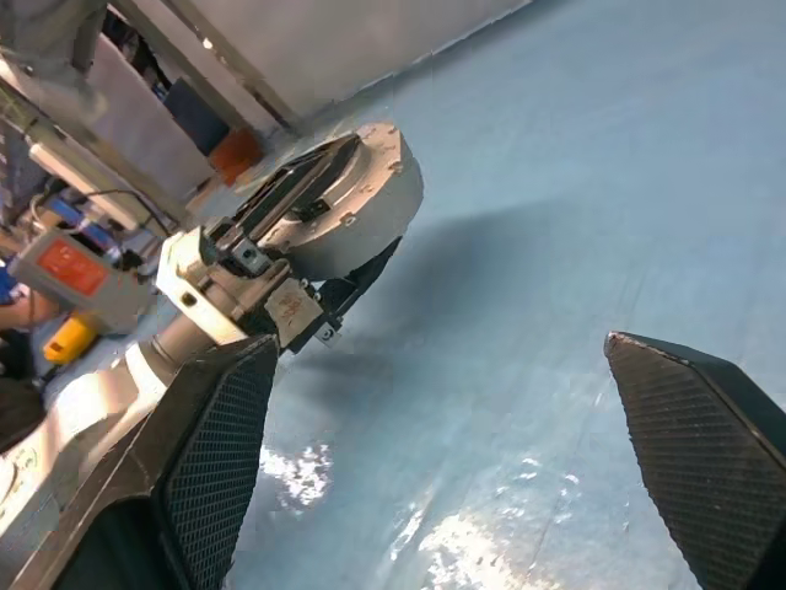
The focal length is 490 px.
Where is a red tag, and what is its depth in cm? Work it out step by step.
Pixel: (77, 271)
Edges: (63, 282), (82, 253)
Apparent size = sqrt((82 - 63)^2 + (282 - 253)^2) = 35 px
True size ≈ 4.6 cm
Distance = focal length * true size / apparent size = 490 * 4.6 / 35 = 64.4 cm
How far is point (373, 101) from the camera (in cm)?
68.2
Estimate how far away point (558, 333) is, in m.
0.220
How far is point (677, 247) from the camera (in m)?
0.207
